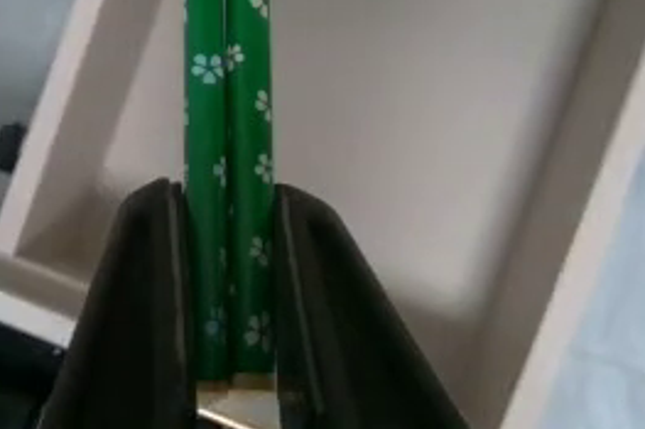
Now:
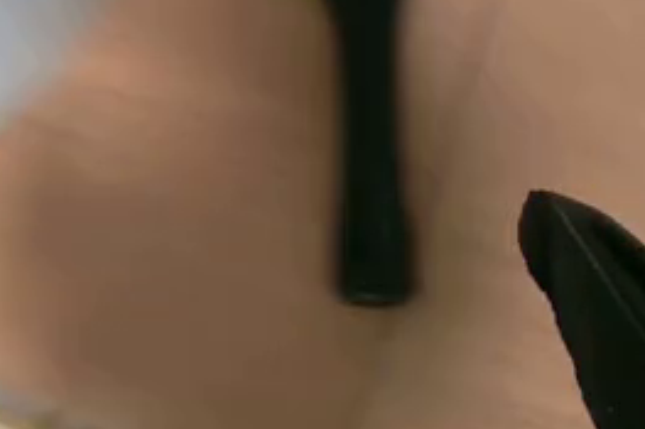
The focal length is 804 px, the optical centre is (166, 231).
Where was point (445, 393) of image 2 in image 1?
out of view
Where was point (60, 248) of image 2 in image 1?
out of view
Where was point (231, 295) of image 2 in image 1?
out of view
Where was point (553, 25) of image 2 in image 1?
out of view
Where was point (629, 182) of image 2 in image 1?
out of view
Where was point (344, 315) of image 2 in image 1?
out of view
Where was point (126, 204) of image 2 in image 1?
out of view
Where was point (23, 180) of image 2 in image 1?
out of view
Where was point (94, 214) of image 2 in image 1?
out of view
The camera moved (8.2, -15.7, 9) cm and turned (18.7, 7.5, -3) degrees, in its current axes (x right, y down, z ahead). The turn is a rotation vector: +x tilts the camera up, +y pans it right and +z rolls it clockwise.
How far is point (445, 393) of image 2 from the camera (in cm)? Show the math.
Same point in image 1: out of view, so can't triangulate
Depth by eye ≈ 20.6 cm
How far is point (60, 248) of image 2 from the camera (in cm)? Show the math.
Same point in image 1: out of view, so can't triangulate
Depth by eye ≈ 22.0 cm
